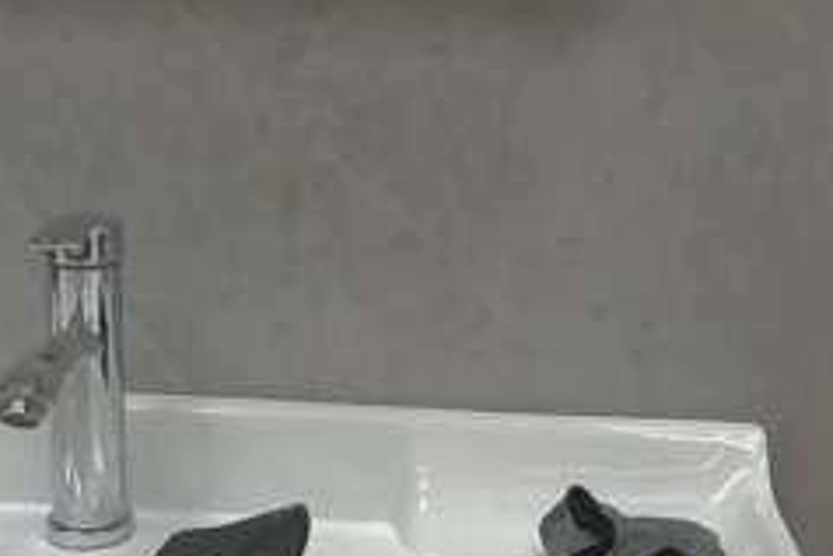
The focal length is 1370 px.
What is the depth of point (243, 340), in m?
0.864
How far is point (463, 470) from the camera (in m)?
0.842
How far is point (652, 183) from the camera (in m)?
0.861
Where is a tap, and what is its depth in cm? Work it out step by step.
Position in the image: (99, 508)
Edge pixels: (52, 222), (64, 547)
Span in the image = sqrt((64 - 52)^2 + (547 - 222)^2) = 325 px
Actual span: about 19.3 cm
Distance from the camera = focal length * actual span / span in the image = 1370 * 19.3 / 325 = 81.4 cm
